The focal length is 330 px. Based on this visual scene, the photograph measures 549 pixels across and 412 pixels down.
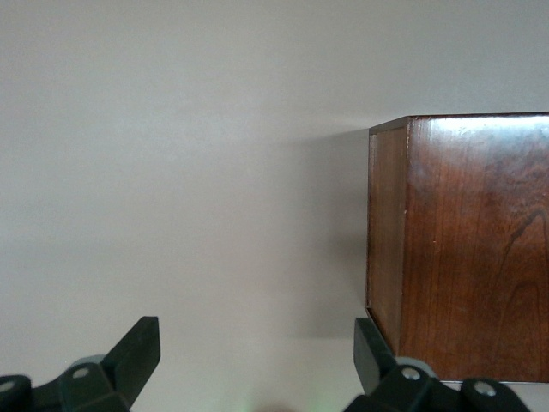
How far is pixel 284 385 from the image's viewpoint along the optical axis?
0.677 metres

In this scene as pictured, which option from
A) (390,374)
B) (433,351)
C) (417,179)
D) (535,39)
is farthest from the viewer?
(535,39)

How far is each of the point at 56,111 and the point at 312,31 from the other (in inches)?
19.28

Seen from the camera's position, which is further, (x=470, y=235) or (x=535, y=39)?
(x=535, y=39)

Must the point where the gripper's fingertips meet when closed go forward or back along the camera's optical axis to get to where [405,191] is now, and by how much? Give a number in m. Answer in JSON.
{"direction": "forward", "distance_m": 0.236}

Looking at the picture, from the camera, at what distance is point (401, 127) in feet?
1.340

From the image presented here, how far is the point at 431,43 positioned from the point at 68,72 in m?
0.645

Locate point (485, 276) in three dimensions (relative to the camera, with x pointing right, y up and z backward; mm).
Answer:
(259, -83, -409)

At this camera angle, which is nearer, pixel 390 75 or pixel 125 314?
pixel 390 75

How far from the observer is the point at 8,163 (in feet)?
2.074

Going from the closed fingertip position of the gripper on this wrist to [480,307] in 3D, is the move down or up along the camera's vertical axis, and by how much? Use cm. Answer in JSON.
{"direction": "down", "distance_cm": 6.1}

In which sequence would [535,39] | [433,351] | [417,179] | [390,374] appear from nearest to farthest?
[390,374] → [417,179] → [433,351] → [535,39]

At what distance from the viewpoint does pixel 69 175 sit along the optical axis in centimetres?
63.0

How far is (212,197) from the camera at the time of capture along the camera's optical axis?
623 millimetres

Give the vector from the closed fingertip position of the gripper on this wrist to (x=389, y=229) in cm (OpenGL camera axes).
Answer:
(16.8, 3.4, -30.1)

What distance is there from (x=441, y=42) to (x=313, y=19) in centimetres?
22.2

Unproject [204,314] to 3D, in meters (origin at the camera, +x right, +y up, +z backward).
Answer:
(-0.145, -0.209, -0.661)

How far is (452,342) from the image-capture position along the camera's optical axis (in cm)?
42.6

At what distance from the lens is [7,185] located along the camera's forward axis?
0.639m

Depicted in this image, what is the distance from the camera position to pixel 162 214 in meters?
0.633

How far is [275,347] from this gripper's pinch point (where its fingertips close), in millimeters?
544

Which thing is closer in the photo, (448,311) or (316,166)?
(448,311)

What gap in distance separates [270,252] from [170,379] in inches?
13.71

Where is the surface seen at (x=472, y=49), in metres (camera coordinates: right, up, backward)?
(0.332, 0.273, -0.561)

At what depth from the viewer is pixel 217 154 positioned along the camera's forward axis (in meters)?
0.610

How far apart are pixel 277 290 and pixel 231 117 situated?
337 millimetres

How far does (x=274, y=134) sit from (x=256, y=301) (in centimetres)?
32.2
